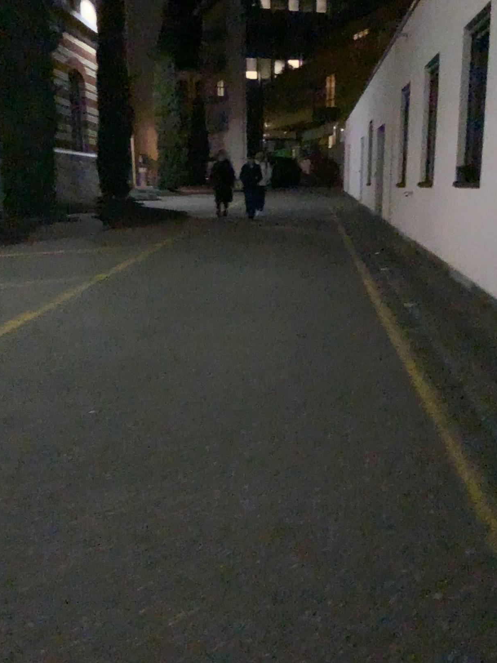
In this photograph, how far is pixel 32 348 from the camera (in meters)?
4.70

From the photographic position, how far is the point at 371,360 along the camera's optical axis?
4.69 metres

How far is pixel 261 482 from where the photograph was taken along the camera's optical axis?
290 cm

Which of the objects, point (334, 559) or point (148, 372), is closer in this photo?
point (334, 559)

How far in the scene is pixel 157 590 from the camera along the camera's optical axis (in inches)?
85.0

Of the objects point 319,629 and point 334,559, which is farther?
point 334,559

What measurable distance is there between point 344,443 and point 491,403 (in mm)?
1102

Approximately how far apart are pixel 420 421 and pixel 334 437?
0.56 metres

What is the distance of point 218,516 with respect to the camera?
2.61 metres

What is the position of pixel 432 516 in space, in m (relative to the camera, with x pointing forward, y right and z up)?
(2.66, 0.76, -0.76)

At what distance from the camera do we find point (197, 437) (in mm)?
3347

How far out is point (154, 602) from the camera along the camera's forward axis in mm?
2102

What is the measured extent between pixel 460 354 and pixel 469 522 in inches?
92.0

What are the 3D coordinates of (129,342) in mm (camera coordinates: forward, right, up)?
(4944, -905, -82)

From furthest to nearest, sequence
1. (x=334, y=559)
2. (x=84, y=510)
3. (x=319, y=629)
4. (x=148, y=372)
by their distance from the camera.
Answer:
(x=148, y=372) → (x=84, y=510) → (x=334, y=559) → (x=319, y=629)

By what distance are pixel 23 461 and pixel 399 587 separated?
5.86 feet

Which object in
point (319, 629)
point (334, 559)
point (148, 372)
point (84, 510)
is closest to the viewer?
point (319, 629)

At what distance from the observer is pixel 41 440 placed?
3262 millimetres

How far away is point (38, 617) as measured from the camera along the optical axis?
6.59ft

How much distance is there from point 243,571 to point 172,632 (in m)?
0.37

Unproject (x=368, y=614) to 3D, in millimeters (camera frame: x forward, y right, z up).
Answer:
(2074, 382, -900)

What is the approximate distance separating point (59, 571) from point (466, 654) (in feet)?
4.37
